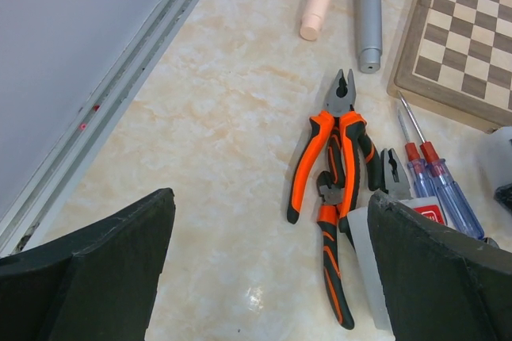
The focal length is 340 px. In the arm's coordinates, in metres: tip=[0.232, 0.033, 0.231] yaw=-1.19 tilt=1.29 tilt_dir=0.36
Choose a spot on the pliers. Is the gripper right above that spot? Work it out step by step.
Pliers: at (338, 124)
Spot straight below the gripper: (247, 262)
Gap right in the picture: about 0.098 m
Gap up in the picture: about 0.149 m
Picture right, in the arm's axes = (cos(yaw), sin(yaw)) = (cos(-1.19), sin(-1.19)) = (0.372, -0.928)
Picture up, in the arm's axes = (-sin(yaw), cos(yaw)) = (0.928, 0.372)
Move = gap right * picture right + gap up * picture up = 0.098 * (0.372, -0.928) + 0.149 * (0.928, 0.372) = (0.175, -0.036) m
Target = tip + move = (0.232, 0.033) + (0.175, -0.036) = (0.407, -0.003) m
Distance to move = sqrt(0.175^2 + (-0.036)^2) = 0.179 m
Lined up (within 0.02 m)? 0.179 >= 0.02, so no
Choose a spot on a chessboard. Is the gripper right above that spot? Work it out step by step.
Chessboard: at (496, 62)
Spot straight below the gripper: (247, 262)
Gap right in the picture: about 0.319 m
Gap up in the picture: about 0.254 m
Picture right, in the arm's axes = (cos(yaw), sin(yaw)) = (cos(-1.19), sin(-1.19)) = (0.372, -0.928)
Picture up, in the arm's axes = (-sin(yaw), cos(yaw)) = (0.928, 0.372)
Move = gap right * picture right + gap up * picture up = 0.319 * (0.372, -0.928) + 0.254 * (0.928, 0.372) = (0.354, -0.202) m
Target = tip + move = (0.232, 0.033) + (0.354, -0.202) = (0.586, -0.169) m
Distance to move = sqrt(0.354^2 + (-0.202)^2) = 0.408 m
Lined up (within 0.02 m)? 0.408 >= 0.02, so no
